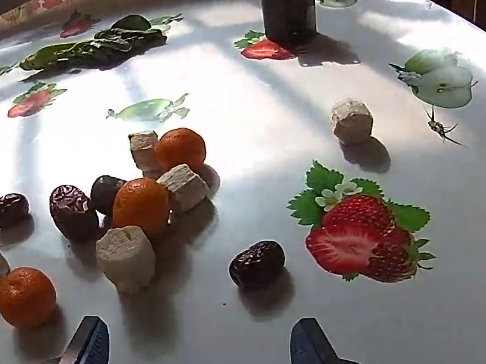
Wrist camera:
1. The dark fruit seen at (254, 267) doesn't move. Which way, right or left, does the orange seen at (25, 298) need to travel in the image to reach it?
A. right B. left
A
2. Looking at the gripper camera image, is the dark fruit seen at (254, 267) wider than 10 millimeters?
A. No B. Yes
B
